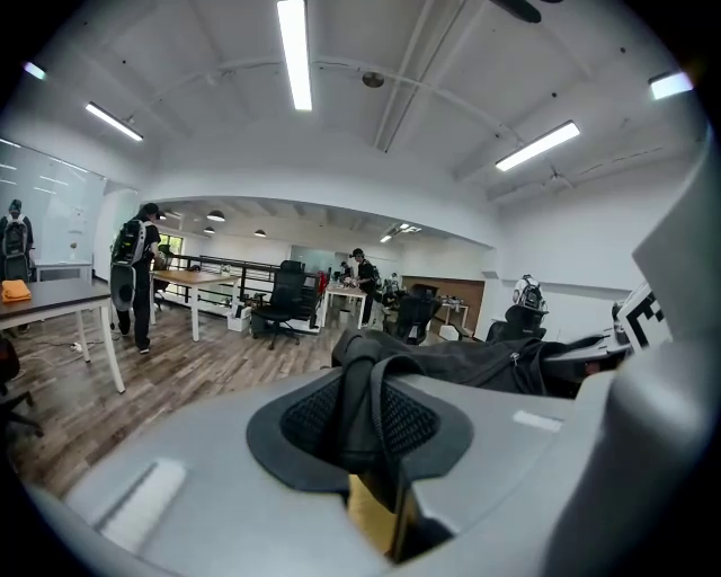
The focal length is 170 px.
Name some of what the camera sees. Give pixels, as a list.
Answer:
- black strap [363,408]

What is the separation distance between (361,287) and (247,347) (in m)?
2.502

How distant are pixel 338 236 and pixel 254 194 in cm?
292.2

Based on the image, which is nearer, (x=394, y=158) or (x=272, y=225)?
(x=394, y=158)

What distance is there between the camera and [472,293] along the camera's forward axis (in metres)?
3.984

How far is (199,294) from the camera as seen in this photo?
2552 millimetres

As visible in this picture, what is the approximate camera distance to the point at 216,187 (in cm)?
231.3

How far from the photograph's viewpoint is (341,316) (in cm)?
378.6

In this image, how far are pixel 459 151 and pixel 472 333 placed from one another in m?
4.038

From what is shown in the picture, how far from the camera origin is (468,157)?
7.687ft

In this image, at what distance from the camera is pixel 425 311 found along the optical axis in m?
1.885

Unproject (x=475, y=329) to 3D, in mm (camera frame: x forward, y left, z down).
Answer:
(3494, -2848, 1046)

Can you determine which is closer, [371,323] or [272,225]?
[371,323]

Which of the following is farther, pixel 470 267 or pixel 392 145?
pixel 470 267

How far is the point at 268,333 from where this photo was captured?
2429mm

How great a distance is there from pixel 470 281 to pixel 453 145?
3329 mm

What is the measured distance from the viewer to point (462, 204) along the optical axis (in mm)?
2945

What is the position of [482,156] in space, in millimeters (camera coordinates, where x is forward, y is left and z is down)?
(2131, -2217, -2281)
